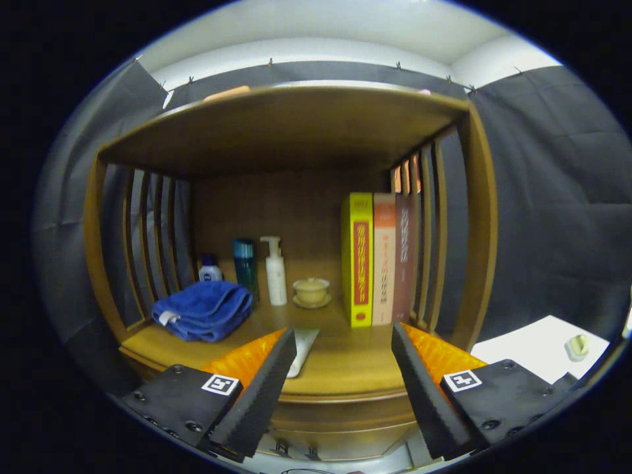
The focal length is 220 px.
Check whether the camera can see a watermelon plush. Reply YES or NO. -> NO.
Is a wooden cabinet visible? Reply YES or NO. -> YES.
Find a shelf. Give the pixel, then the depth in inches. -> column 343, row 368, 9.5 inches
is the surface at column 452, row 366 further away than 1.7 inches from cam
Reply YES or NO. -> YES.
